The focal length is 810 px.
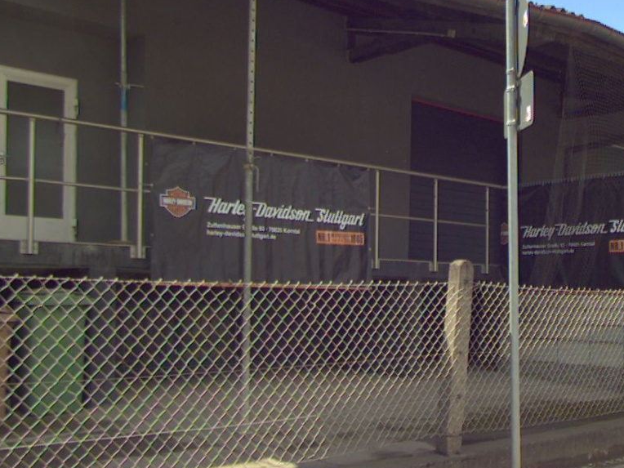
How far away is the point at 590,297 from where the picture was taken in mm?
9847

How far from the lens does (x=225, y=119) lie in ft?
34.3

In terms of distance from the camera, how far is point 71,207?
9766mm

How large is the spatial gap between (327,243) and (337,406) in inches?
79.2

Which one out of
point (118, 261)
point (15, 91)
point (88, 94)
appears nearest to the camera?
point (118, 261)

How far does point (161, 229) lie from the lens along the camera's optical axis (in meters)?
8.01

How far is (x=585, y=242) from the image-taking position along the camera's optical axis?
9886 mm

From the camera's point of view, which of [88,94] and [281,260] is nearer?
[281,260]

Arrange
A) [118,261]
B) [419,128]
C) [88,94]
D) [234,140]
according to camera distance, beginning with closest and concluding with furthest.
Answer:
1. [118,261]
2. [234,140]
3. [88,94]
4. [419,128]

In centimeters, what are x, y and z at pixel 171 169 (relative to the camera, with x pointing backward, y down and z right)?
(-814, -60, -135)

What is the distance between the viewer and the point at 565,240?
1012 centimetres

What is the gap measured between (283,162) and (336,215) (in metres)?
0.89

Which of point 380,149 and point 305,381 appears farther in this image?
point 380,149

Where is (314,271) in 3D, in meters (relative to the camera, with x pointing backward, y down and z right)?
(-9.05, 0.40, 0.04)

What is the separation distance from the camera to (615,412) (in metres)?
7.46

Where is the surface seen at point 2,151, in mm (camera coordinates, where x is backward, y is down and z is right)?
(-9339, -859, -3361)

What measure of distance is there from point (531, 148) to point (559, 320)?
468cm

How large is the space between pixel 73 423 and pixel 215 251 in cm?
226

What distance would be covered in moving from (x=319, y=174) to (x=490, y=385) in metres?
3.12

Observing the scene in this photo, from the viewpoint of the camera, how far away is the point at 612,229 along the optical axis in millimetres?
9557

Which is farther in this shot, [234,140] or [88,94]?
[88,94]

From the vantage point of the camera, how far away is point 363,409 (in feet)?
25.0

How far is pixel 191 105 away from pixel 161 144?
2.20 m
